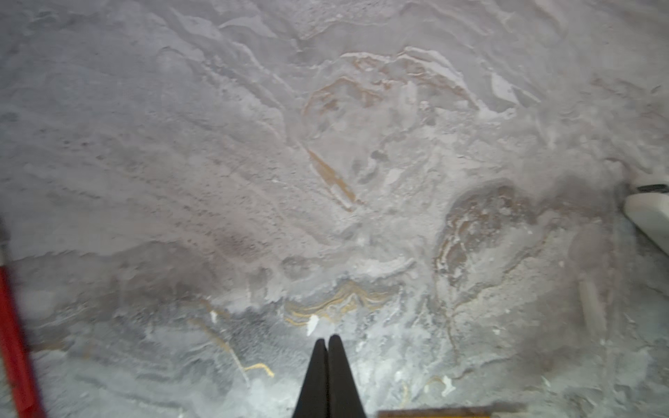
Determine whether point column 472, row 53 is located at a distance greater than 10 cm from the camera. True or false?

True

How far back from the lens is point column 309, row 54?

17.0 cm

How far from the camera would you say point column 81, row 201 is?

13.0 cm

Could you work out the distance between point column 325, row 291 and point column 194, row 234?

9.0 cm

Camera distance of point column 256, row 307?

14.9 cm

Would you say point column 345, row 173 sits under 40 cm away from the camera? True or false?

True

What's the depth of point column 194, row 234 in this frame?

14.3 cm

What's the camera's distance to point column 325, row 291?

16.1 cm

